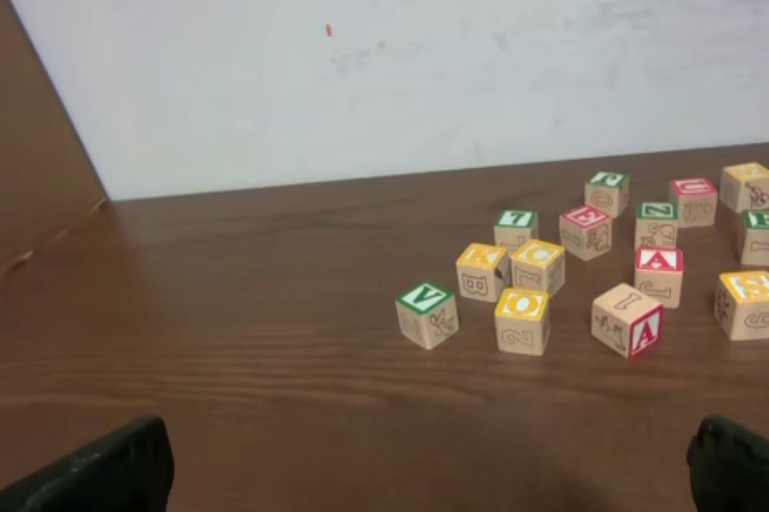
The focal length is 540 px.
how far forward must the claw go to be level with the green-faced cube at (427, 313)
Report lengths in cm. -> Close to 22.9 cm.
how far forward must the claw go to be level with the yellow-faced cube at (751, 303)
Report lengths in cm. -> Close to 19.9 cm.
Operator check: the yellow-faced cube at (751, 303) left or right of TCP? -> Right, as far as I can tell.
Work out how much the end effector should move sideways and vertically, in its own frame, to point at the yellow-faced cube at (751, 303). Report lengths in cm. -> You'd move 19.1 cm to the right and 9.0 cm down.
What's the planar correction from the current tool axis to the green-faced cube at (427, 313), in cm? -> To line the gripper up with the green-faced cube at (427, 313) in its own frame, it should move 0.1 cm to the right and 11.6 cm down.
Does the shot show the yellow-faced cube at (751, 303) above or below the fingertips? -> The yellow-faced cube at (751, 303) appears above the fingertips in the shot.
